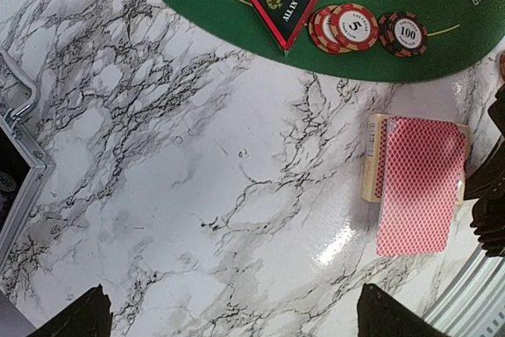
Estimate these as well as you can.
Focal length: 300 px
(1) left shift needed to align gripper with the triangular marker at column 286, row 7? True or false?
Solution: false
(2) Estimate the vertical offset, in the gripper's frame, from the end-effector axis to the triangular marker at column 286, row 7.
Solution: 103 millimeters up
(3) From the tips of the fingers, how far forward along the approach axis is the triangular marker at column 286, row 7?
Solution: 176 millimeters
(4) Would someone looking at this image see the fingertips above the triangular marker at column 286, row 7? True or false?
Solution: false
